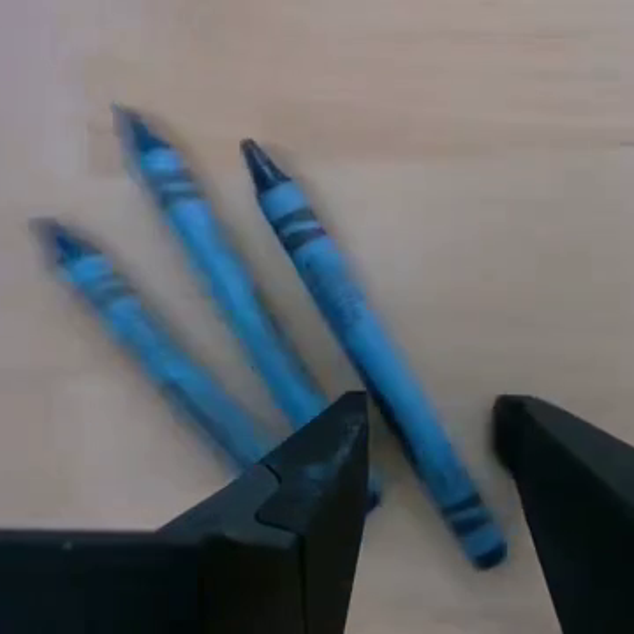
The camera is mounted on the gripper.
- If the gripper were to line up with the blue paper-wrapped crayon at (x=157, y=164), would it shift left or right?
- left
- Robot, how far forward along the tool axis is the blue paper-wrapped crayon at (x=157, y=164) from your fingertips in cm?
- about 2.1 centimeters
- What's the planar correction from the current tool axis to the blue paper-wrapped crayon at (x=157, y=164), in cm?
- left by 5.9 centimeters, up by 4.6 centimeters
